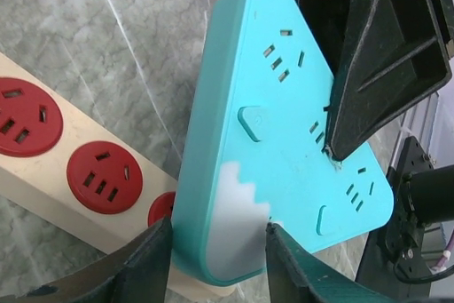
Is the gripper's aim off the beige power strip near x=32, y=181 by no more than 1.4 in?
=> Nope.
